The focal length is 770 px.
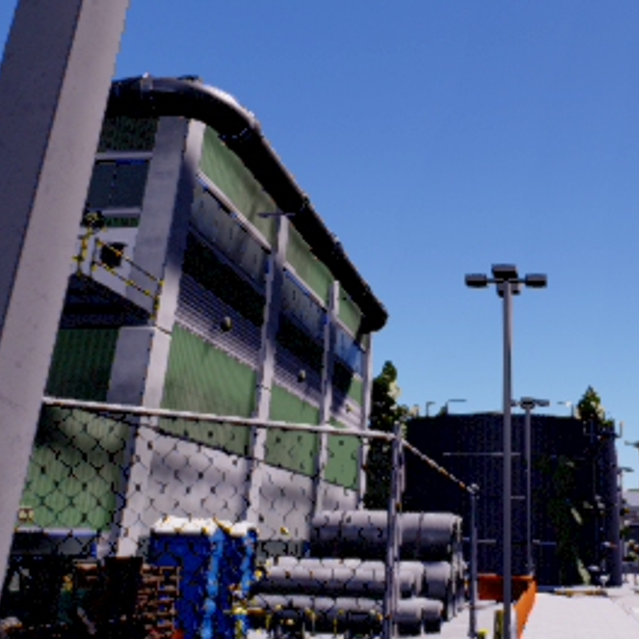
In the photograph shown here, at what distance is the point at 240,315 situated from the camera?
2693 cm

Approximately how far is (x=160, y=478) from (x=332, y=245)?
12843mm

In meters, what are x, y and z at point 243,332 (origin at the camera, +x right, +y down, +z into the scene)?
(-2.38, 0.29, 27.18)

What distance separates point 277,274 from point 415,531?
11.2 m

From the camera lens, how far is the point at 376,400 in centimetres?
6505

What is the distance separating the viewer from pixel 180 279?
22.7m

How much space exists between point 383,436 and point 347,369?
35942 millimetres

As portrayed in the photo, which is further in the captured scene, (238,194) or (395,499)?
(238,194)

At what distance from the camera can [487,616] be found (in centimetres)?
3184

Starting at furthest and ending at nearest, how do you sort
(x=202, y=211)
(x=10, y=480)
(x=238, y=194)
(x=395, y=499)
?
(x=238, y=194)
(x=202, y=211)
(x=395, y=499)
(x=10, y=480)

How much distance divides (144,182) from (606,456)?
49949 millimetres

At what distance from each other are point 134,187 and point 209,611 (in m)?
11.4

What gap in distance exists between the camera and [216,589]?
20.7 meters

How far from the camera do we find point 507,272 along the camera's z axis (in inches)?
843

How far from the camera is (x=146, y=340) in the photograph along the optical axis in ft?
68.5

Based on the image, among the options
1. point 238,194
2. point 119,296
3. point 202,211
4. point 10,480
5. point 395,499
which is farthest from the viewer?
point 238,194

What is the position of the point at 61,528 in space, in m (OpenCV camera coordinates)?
(-5.24, 4.26, 17.91)

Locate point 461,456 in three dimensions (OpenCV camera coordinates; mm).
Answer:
(11275, 10239, 60141)

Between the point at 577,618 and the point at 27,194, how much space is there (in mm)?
32231

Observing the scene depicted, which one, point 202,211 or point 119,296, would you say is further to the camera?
point 202,211

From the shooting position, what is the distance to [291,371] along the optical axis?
32093mm

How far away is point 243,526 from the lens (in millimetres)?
21989

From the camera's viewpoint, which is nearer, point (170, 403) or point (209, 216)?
point (170, 403)
